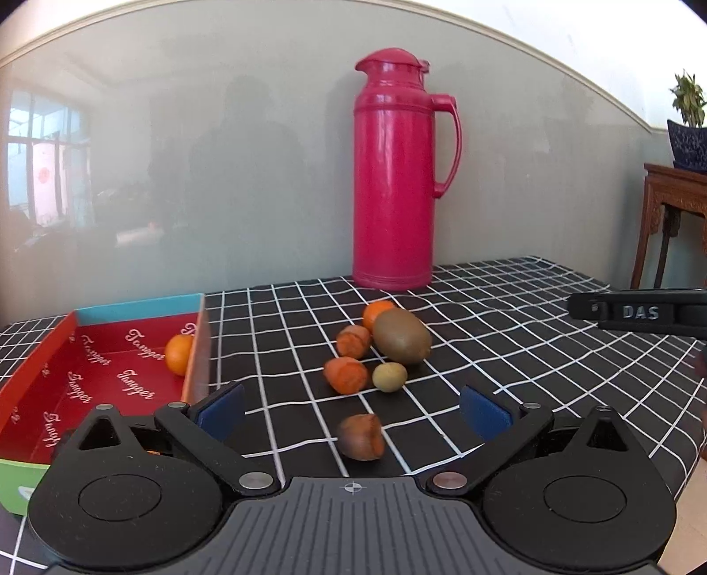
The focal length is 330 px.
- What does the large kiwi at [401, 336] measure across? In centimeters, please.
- 5.8 centimeters
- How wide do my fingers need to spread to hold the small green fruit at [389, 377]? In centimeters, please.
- 2.8 centimeters
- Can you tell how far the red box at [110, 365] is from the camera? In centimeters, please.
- 27.5 centimeters
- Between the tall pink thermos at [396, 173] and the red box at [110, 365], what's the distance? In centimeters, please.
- 43.7 centimeters
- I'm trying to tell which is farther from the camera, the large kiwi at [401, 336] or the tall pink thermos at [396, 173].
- the tall pink thermos
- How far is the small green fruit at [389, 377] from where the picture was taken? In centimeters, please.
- 25.4 centimeters
